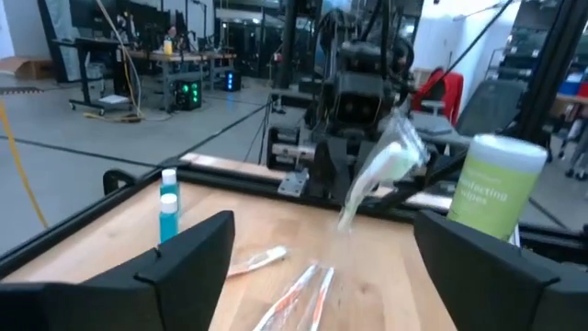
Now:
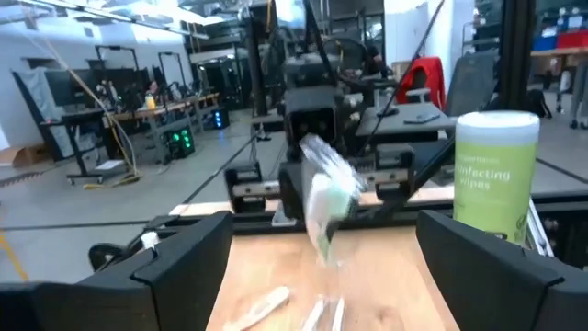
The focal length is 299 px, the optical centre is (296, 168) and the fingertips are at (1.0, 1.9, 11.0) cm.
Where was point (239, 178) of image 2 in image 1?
[279, 138]
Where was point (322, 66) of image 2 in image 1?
[377, 57]
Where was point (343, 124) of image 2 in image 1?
[382, 114]
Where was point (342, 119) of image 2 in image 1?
[383, 109]
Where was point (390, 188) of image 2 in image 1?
[407, 180]
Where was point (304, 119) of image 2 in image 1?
[352, 100]
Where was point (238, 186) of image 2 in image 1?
[278, 145]
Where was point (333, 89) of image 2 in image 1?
[383, 81]
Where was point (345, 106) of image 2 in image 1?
[391, 98]
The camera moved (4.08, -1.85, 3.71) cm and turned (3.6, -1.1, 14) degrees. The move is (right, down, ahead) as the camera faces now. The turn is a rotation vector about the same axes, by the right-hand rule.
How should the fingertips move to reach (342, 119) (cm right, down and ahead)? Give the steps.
Same point in image 1: (383, 109)
Lens distortion: small
Without the rotation = (383, 109) rotated by (-3.6, 1.1, -14) degrees = (374, 108)
Parallax in x = 374 - 342 = 32 px
Pixels from centre = 374 - 296 = 78 px
Depth = (focal length × move right - pixels from centre × move ahead) / parallax = (299 × 4.08 - 78 × 3.71) / 32 = (1219.92 - 289.38) / 32 = 930.54 / 32 = 29.1 cm
Right of the camera = (x - centre x) × depth / focal length = (342 - 296) × 29.1 / 299 = 4.5 cm
Down from the camera = (y - centre y) × depth / focal length = (119 - 168) × 29.1 / 299 = -4.8 cm
From the fingertips = (right, down, depth) - fingertips = (4.5, -4.8, 29.1) - (1.0, 1.9, 11.0) = (3.5, -6.7, 18.1) cm
Would closing now pinch that exact spot? no
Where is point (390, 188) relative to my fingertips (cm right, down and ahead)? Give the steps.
Same point in image 1: (407, 180)
Lens distortion: small
Without the rotation = (407, 180) rotated by (-3.6, 1.1, -14) degrees = (416, 171)
Parallax in x = 416 - 390 = 26 px
Pixels from centre = 416 - 296 = 120 px
Depth = (focal length × move right - pixels from centre × move ahead) / parallax = (299 × 4.08 - 120 × 3.71) / 26 = (1219.92 - 445.2) / 26 = 774.72 / 26 = 29.8 cm
Right of the camera = (x - centre x) × depth / focal length = (390 - 296) × 29.8 / 299 = 9.4 cm
Down from the camera = (y - centre y) × depth / focal length = (188 - 168) × 29.8 / 299 = 2.0 cm
From the fingertips = (right, down, depth) - fingertips = (9.4, 2.0, 29.8) - (1.0, 1.9, 11.0) = (8.4, 0.1, 18.8) cm
Would closing now pinch that exact spot? no
